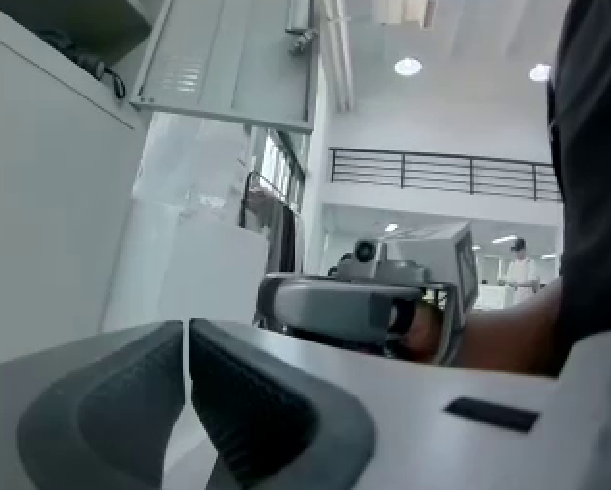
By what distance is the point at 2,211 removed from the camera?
172 millimetres

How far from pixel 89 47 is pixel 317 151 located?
19.821 ft

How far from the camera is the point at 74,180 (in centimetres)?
25.1

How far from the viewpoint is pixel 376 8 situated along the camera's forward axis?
4.36 m

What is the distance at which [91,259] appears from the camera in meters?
0.30

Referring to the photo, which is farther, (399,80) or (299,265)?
(399,80)

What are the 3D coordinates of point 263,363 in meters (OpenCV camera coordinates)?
(-0.011, 0.034, 0.084)

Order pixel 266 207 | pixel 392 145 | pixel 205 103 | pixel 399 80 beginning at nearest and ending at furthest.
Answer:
pixel 205 103, pixel 266 207, pixel 399 80, pixel 392 145

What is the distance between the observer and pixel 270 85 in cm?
37.8

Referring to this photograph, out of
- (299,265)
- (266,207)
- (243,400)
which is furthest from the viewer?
(299,265)

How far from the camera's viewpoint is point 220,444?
98 mm

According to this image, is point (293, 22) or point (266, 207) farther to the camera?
point (266, 207)

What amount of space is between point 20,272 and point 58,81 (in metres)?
0.22

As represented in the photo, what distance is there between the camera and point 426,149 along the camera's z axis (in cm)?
698.8

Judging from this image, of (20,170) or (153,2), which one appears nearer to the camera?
(20,170)

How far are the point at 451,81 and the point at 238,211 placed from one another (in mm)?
6252

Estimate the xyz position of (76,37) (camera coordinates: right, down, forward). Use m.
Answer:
(-0.426, -0.413, 0.355)

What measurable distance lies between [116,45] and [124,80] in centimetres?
10.0

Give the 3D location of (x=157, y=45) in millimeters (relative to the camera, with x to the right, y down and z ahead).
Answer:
(-206, -305, 334)

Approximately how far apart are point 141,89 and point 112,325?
0.37 m

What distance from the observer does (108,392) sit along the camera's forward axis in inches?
2.47

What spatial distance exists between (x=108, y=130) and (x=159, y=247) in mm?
188

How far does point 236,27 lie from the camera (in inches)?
14.18
